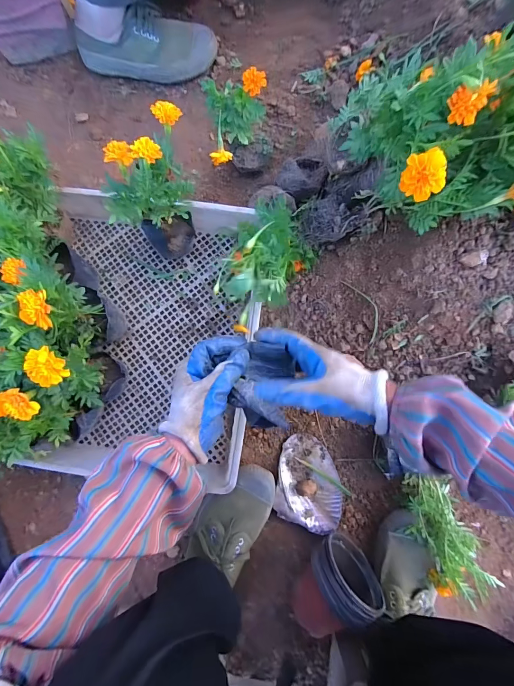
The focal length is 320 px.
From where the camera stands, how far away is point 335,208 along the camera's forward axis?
1.580ft

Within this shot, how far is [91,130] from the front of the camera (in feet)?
1.85

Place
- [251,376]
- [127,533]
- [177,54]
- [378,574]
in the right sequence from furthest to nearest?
[177,54] > [378,574] > [251,376] > [127,533]

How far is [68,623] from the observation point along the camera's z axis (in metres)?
0.25

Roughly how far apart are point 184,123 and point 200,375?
18.93 inches

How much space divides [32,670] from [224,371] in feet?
0.84

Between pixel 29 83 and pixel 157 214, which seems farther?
pixel 29 83

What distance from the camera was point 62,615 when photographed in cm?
24.6

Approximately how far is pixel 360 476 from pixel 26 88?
87.3 centimetres

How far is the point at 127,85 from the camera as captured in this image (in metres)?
0.57

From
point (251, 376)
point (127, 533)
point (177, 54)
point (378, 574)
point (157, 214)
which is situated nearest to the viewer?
point (127, 533)

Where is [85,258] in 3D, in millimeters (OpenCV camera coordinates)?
(-287, -142, 535)

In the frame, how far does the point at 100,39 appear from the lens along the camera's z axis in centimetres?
51.4

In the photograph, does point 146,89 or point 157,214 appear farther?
point 146,89

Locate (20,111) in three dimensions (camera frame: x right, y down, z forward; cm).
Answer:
(-41.6, -40.7, 56.3)

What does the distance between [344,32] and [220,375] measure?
2.130 feet

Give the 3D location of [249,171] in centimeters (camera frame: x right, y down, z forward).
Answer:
(-1.3, -29.1, 54.2)

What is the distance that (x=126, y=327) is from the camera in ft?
1.71

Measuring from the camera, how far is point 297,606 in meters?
0.44

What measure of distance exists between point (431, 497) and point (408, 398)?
0.27m

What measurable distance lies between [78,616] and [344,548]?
1.196 feet

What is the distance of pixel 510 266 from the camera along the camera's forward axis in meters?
0.44
